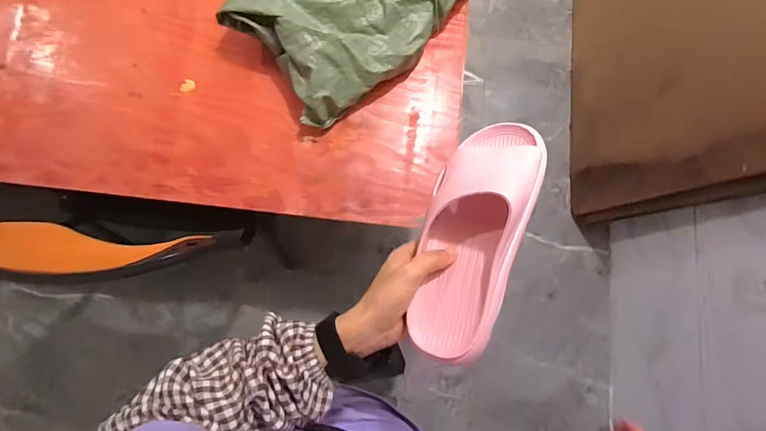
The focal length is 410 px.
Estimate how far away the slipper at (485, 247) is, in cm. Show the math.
Edge pixels: (509, 122), (431, 356)
Physical size across the line of sight ≈ 24.1 cm
Size in the image = √((509 − 431)² + (356 − 122)²) = 247 px
Distance from the camera = focal length × physical size ÷ size in the image = 410 × 24.1 ÷ 247 = 40.0 cm
